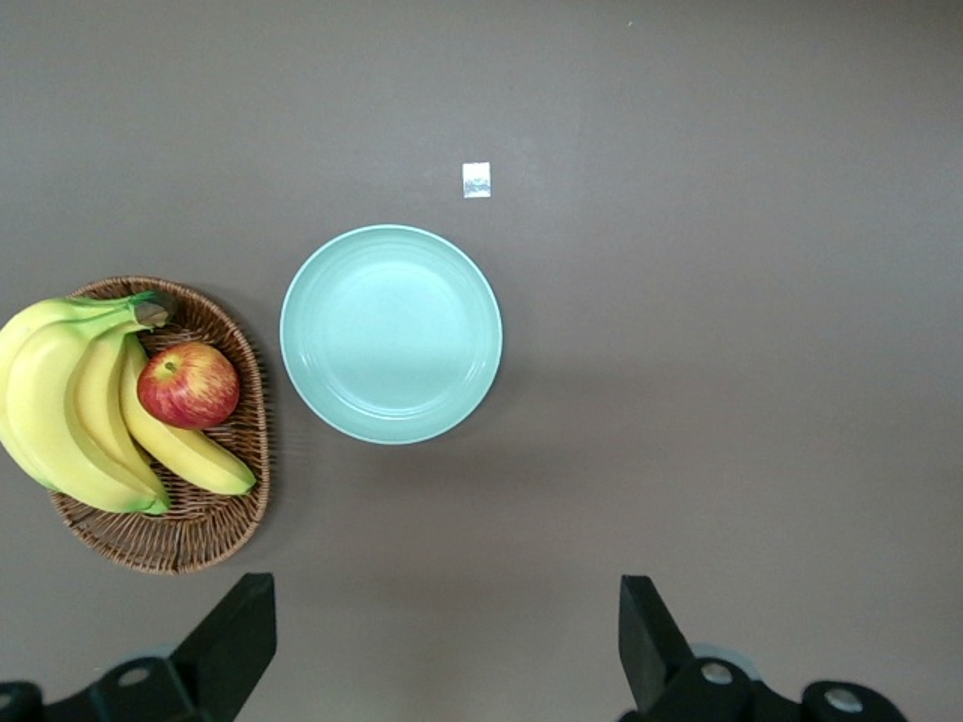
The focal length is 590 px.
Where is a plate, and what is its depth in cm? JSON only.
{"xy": [388, 315], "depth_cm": 53.5}
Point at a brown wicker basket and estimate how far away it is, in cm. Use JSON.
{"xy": [205, 527], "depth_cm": 55.9}
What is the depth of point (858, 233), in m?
0.537
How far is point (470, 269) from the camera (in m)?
0.515
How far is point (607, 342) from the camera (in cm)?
55.1
